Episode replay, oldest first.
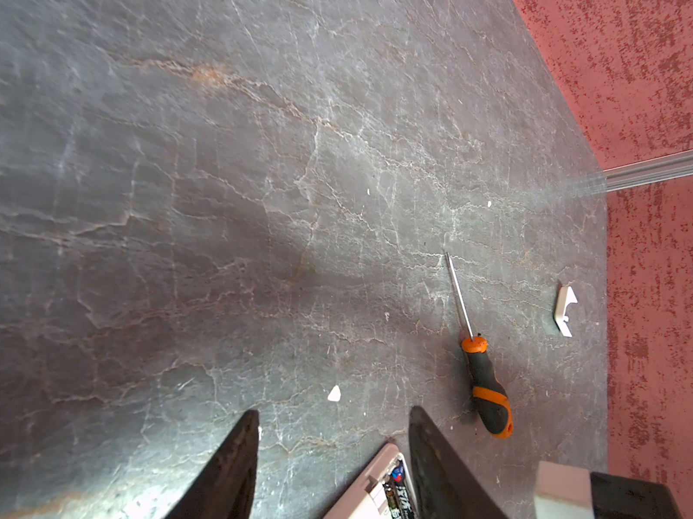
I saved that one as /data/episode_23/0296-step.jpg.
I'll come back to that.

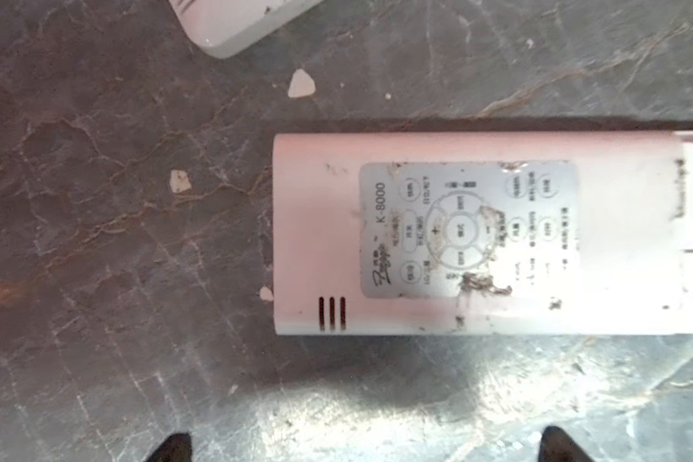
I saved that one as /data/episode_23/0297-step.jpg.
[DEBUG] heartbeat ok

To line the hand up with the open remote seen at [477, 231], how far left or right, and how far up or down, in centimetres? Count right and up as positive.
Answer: +3, +2
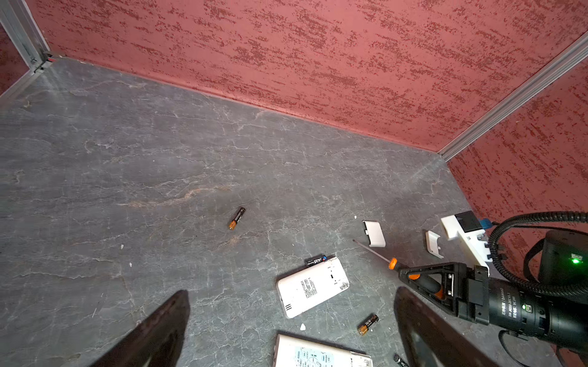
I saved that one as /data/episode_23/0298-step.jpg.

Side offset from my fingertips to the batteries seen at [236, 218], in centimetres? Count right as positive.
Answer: -9
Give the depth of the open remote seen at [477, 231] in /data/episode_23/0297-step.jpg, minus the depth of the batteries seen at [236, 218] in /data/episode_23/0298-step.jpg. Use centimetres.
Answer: -24
